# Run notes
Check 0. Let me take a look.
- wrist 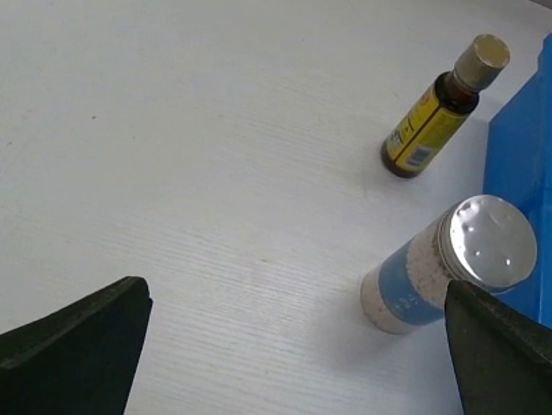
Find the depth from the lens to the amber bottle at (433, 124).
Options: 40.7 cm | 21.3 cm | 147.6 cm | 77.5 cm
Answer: 40.7 cm
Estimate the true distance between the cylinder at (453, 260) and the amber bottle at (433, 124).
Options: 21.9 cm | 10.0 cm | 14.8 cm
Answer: 14.8 cm
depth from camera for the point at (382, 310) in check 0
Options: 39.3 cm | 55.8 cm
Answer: 39.3 cm
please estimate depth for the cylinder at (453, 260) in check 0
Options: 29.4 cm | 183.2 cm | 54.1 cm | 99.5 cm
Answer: 29.4 cm
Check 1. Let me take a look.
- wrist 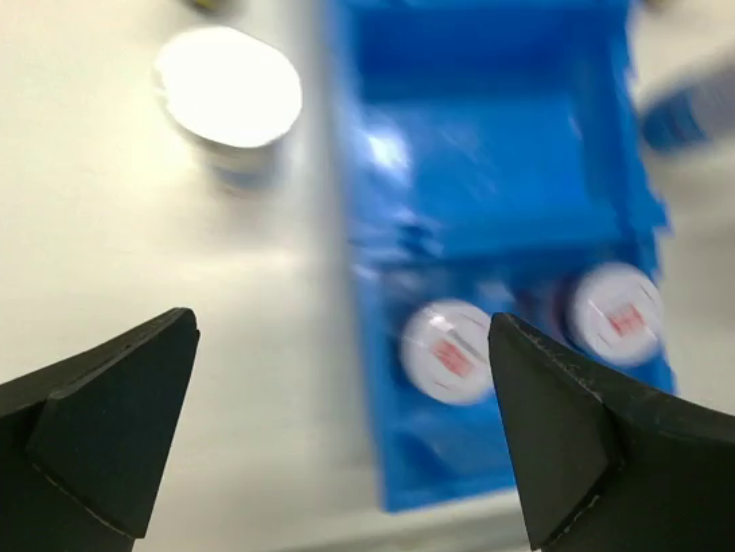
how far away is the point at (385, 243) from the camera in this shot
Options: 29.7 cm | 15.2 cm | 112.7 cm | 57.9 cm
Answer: 29.7 cm
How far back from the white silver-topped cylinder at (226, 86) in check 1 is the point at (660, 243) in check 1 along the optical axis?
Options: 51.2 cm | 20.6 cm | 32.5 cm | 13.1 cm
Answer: 20.6 cm
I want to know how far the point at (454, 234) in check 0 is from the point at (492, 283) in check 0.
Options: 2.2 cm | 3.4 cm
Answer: 3.4 cm
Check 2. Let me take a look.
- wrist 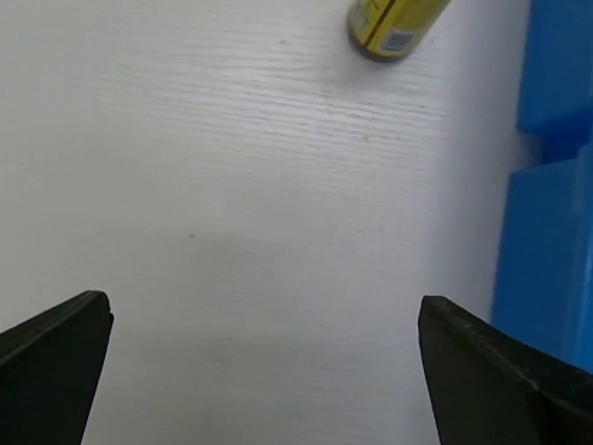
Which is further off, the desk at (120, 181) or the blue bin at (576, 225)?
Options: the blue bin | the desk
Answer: the desk
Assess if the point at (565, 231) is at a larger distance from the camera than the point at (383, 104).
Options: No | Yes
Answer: No
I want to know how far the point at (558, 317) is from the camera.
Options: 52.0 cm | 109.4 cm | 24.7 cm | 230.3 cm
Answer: 24.7 cm
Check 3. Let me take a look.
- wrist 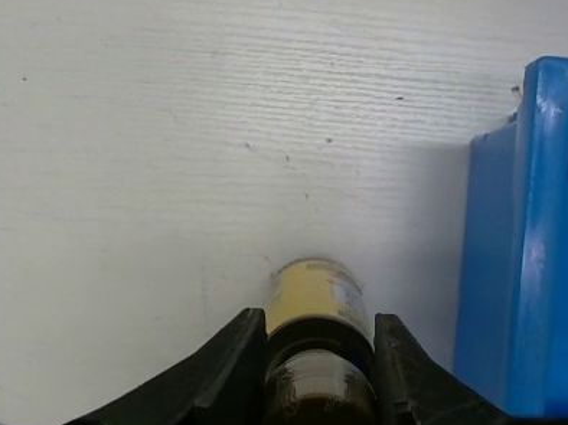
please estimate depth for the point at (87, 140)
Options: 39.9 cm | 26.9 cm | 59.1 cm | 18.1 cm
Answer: 26.9 cm
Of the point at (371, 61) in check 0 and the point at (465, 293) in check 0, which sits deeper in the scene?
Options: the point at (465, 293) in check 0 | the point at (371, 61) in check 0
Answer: the point at (371, 61) in check 0
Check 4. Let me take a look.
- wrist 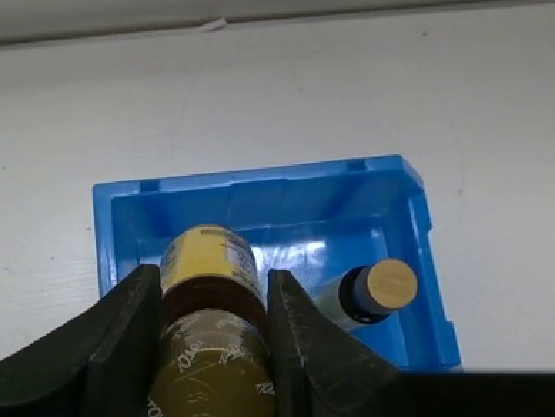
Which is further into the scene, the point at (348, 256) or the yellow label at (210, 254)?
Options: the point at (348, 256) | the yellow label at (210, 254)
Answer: the point at (348, 256)
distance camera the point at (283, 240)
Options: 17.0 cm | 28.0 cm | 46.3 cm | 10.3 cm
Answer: 46.3 cm
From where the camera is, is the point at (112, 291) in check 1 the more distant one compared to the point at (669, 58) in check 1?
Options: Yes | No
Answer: No
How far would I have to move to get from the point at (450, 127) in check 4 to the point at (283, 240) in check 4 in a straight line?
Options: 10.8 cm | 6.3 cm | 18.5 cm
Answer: 18.5 cm
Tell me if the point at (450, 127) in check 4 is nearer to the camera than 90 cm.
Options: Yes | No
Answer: Yes
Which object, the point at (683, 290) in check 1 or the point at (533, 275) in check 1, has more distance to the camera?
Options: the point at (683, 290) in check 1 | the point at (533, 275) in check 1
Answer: the point at (683, 290) in check 1
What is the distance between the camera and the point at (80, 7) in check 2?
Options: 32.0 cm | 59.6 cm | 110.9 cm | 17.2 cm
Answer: 32.0 cm
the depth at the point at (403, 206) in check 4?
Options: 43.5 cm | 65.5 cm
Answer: 43.5 cm
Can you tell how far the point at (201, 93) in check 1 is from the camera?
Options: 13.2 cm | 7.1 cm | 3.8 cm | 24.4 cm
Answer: 24.4 cm
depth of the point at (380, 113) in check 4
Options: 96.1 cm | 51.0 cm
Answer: 51.0 cm
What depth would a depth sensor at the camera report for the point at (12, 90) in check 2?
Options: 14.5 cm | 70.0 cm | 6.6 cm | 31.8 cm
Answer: 31.8 cm
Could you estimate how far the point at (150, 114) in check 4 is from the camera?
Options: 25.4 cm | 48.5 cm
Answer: 48.5 cm
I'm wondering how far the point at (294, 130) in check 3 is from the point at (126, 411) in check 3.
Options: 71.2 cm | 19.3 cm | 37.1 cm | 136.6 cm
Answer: 19.3 cm
